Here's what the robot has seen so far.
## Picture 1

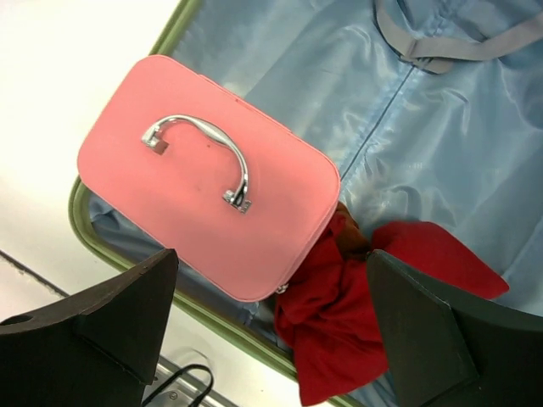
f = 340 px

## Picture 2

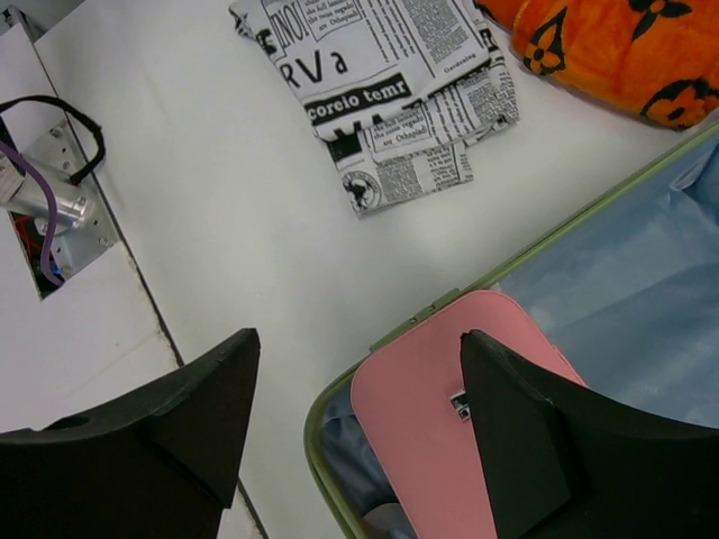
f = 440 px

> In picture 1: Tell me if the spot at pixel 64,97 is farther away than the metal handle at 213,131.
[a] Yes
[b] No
a
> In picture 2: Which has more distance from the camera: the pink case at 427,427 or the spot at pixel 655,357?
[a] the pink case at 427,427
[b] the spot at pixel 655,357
b
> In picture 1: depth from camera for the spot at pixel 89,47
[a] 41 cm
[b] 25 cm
a
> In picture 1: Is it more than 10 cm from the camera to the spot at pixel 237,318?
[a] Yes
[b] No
a
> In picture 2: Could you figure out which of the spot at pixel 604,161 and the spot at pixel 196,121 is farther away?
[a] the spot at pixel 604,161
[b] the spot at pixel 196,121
b
